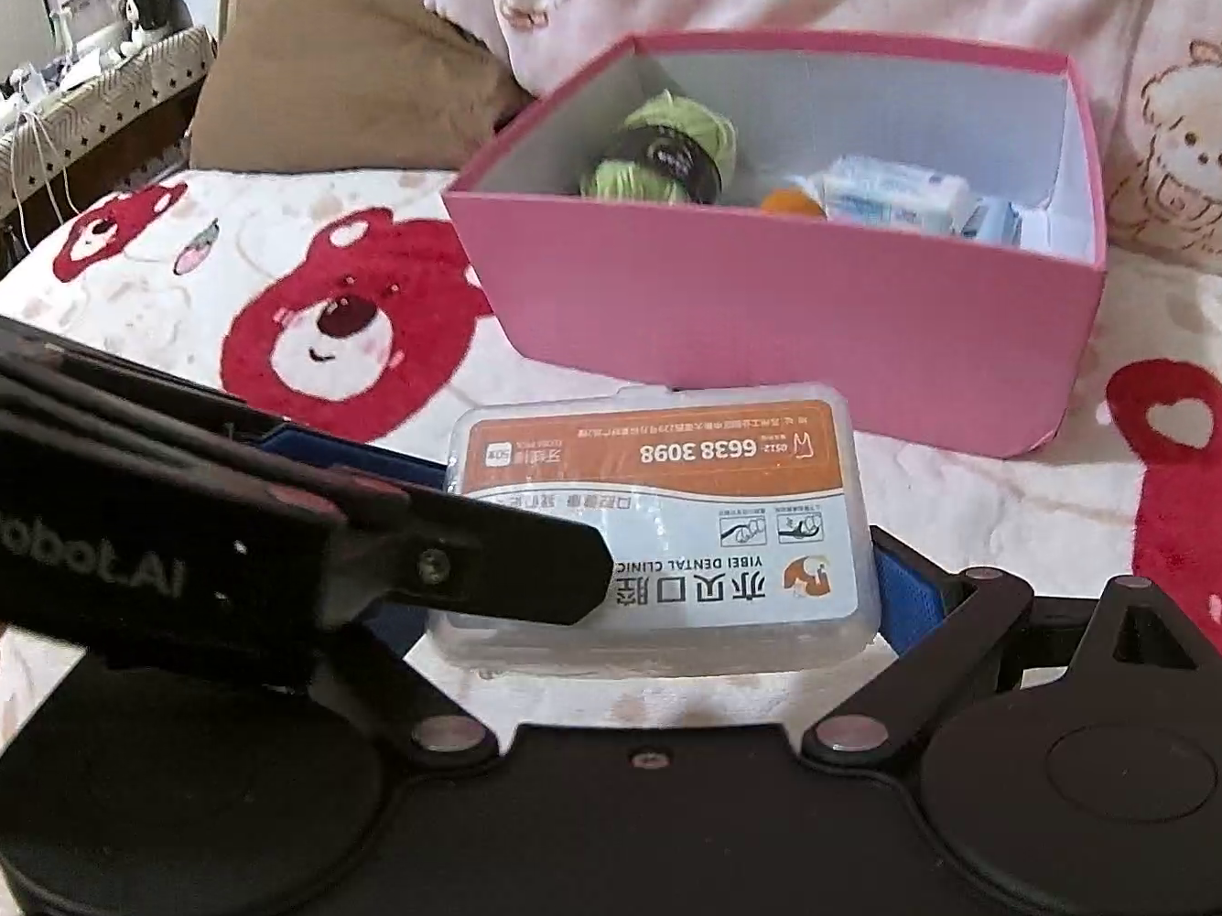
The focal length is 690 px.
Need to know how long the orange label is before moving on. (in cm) 7.4 cm
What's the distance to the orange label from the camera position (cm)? 12.6 cm
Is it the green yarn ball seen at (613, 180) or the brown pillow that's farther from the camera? the brown pillow
